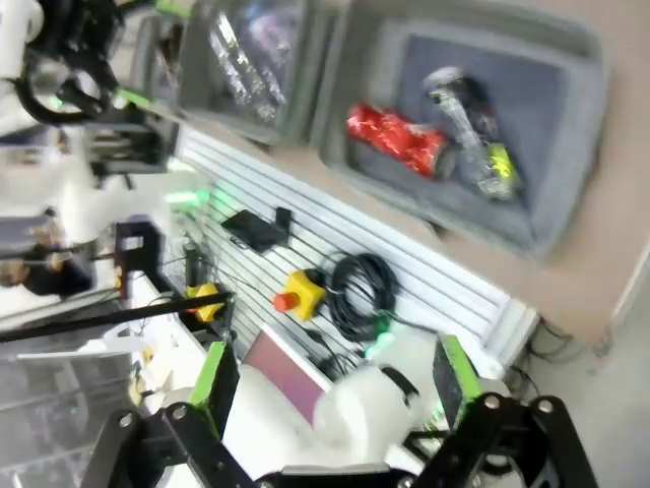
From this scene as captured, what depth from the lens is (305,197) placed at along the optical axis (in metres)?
0.75

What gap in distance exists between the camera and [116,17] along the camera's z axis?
0.25 m

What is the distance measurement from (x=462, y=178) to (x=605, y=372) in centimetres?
111.8

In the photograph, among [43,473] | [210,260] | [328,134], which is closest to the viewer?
[328,134]

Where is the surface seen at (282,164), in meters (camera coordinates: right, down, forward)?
(-0.068, -0.139, 0.575)

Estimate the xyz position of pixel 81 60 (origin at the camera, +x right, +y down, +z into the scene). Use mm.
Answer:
(-222, -174, 251)

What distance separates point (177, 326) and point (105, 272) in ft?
8.35

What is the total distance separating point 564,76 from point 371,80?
23.7cm

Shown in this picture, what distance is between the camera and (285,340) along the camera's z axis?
2.565 ft

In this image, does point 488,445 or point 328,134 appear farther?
point 328,134

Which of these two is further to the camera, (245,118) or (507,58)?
(245,118)

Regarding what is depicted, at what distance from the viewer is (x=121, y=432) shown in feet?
0.26

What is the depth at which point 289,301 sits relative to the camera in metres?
0.70

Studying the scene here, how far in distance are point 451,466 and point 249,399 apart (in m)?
0.32

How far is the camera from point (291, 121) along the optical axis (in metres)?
0.47

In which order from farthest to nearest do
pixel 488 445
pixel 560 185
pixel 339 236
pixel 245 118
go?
pixel 339 236 → pixel 245 118 → pixel 560 185 → pixel 488 445

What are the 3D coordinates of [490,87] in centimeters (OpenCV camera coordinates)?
(18.1, -18.0, 35.2)

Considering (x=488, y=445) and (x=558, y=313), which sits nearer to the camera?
(x=488, y=445)

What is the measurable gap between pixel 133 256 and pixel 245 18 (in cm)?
198.5

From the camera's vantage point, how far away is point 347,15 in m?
0.36

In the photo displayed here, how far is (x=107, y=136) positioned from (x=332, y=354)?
2332 mm

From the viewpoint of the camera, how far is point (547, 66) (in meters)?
0.30

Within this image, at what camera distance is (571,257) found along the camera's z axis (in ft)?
1.07
